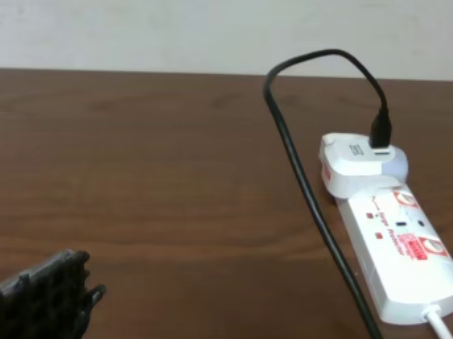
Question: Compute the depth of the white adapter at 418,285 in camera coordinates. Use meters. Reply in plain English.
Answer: The distance from the camera to the white adapter at 418,285 is 0.280 m.

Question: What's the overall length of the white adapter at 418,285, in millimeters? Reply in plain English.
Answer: The estimate for the length of the white adapter at 418,285 is 156 mm.

